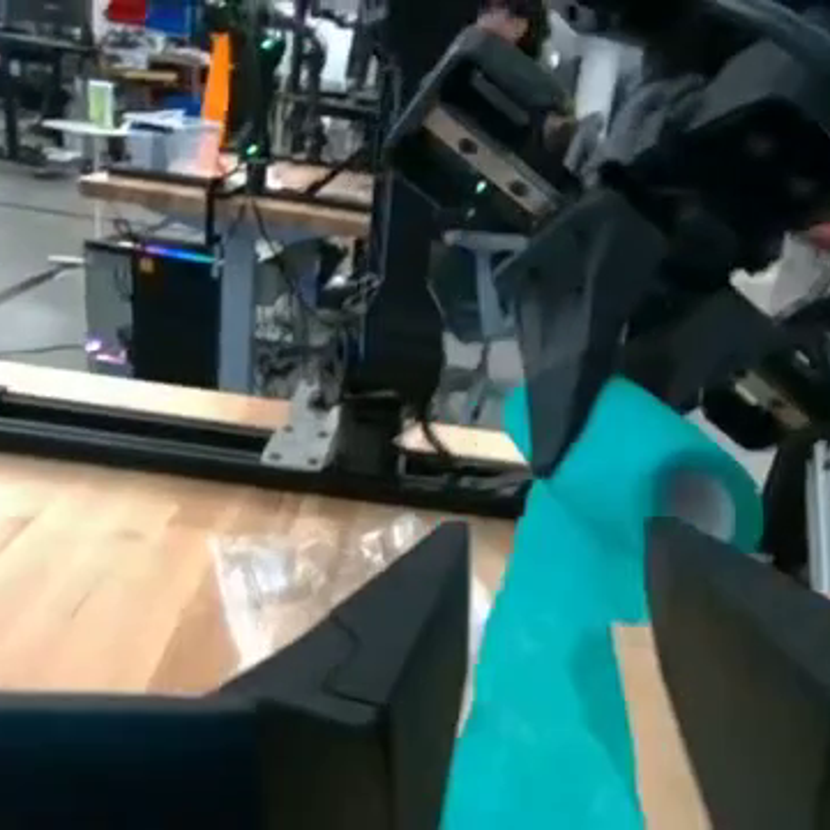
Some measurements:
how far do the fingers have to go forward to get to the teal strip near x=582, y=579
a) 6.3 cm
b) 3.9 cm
a
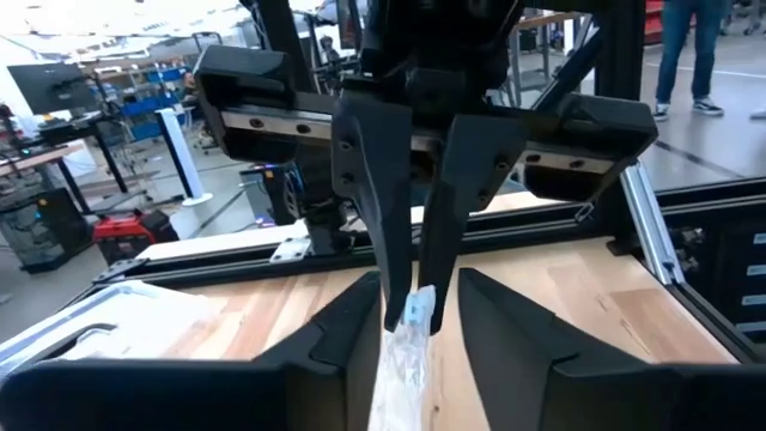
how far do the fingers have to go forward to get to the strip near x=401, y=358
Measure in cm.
0.7 cm
